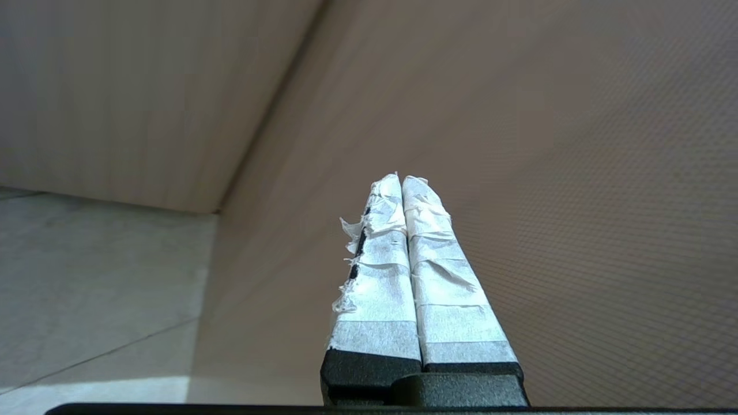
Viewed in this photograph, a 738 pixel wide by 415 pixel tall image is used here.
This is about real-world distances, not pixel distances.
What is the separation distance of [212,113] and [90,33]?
0.164 meters

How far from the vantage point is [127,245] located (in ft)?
2.469

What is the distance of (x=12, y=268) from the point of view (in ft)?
2.113

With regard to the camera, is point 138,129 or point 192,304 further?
point 192,304

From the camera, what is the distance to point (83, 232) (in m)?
0.721

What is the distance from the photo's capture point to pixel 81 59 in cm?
43.8

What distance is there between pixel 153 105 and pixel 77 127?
0.134 meters

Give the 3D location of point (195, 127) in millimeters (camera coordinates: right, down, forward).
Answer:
(-266, -128, 563)

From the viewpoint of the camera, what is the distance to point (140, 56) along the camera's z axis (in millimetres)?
443

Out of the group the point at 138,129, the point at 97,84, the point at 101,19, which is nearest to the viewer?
the point at 101,19

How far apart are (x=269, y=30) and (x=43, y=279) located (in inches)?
24.42

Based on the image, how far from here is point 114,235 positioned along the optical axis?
748mm

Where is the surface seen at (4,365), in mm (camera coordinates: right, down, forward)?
(-586, 246, 591)

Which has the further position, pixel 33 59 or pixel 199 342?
pixel 199 342

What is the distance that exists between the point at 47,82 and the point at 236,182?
1.017 feet

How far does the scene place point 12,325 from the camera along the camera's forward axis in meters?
0.615

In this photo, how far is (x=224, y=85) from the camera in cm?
49.5

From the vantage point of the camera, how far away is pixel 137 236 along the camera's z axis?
2.525 feet

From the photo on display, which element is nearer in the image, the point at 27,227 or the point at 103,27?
the point at 103,27

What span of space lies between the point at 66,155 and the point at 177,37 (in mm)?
340

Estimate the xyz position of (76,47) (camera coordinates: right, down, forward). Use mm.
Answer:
(-339, -190, 425)

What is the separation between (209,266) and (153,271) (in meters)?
0.108

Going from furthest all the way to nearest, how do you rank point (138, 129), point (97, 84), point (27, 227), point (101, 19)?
1. point (27, 227)
2. point (138, 129)
3. point (97, 84)
4. point (101, 19)
